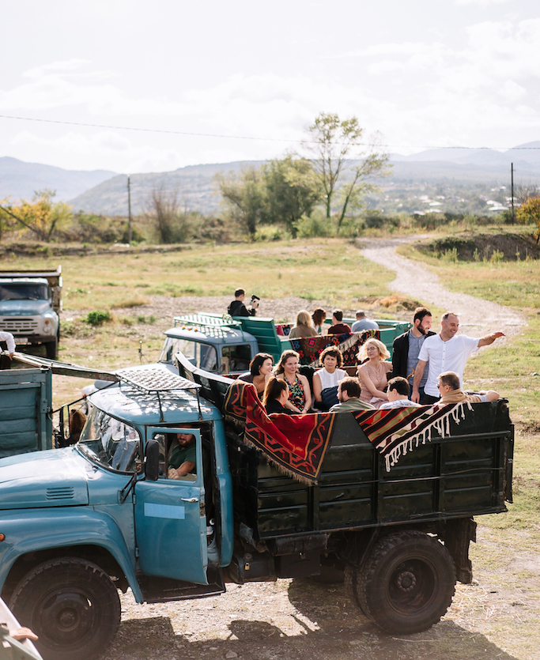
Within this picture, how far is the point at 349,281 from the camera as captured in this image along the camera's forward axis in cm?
3681

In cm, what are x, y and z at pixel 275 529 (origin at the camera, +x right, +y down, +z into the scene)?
(4, 151, 534)

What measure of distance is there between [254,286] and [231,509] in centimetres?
3004

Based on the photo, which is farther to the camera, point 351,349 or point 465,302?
point 465,302

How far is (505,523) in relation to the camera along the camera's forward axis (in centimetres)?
828

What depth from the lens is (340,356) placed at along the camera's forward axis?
8266 mm

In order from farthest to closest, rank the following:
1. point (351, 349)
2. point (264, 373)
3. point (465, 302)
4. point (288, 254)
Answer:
1. point (288, 254)
2. point (465, 302)
3. point (351, 349)
4. point (264, 373)

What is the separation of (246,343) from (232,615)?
550 cm

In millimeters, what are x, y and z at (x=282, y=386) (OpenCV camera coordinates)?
(109, 486, 6098)

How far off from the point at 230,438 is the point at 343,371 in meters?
2.72

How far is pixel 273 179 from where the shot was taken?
254 feet

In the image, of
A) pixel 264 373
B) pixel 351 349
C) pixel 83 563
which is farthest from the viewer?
pixel 351 349

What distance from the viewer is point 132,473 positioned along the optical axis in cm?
523

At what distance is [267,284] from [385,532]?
3008cm

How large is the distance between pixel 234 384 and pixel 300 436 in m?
0.65

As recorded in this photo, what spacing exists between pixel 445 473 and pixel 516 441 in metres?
6.15

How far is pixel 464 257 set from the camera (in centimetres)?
5416

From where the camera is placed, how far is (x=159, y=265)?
46438 mm

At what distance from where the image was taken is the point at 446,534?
6.24 metres

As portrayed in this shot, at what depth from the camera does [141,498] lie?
521 centimetres

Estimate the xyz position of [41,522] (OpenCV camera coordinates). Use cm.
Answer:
(-159, 134, 489)

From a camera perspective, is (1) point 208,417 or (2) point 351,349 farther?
(2) point 351,349
